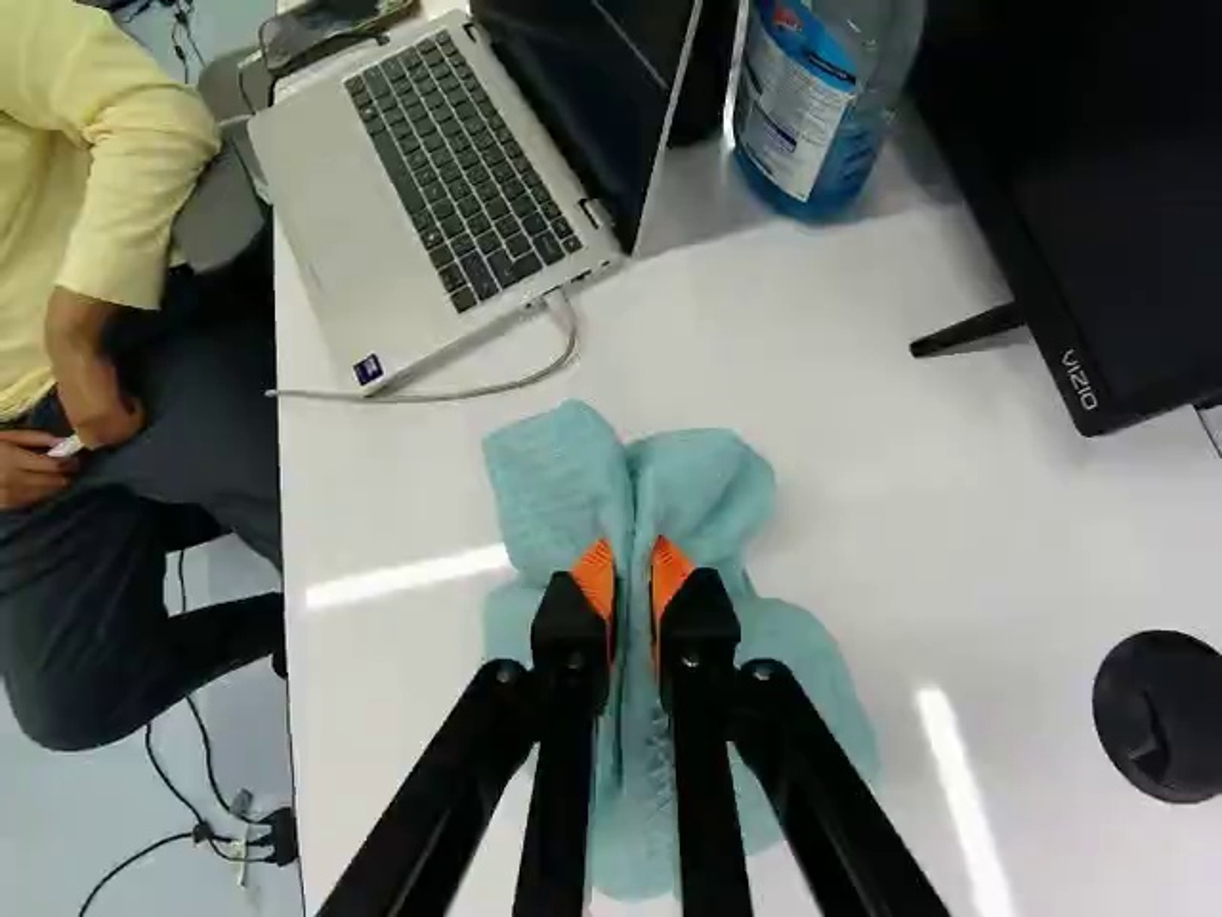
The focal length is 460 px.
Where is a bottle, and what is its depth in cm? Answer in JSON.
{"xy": [825, 62], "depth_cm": 23.5}
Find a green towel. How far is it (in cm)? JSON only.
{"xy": [569, 488], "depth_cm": 19.5}
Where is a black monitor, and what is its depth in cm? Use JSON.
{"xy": [1072, 113], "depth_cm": 20.5}
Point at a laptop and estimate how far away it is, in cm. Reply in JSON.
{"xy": [464, 172], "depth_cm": 35.9}
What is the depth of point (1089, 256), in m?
0.215
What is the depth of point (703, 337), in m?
0.317
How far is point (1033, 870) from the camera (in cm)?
22.7
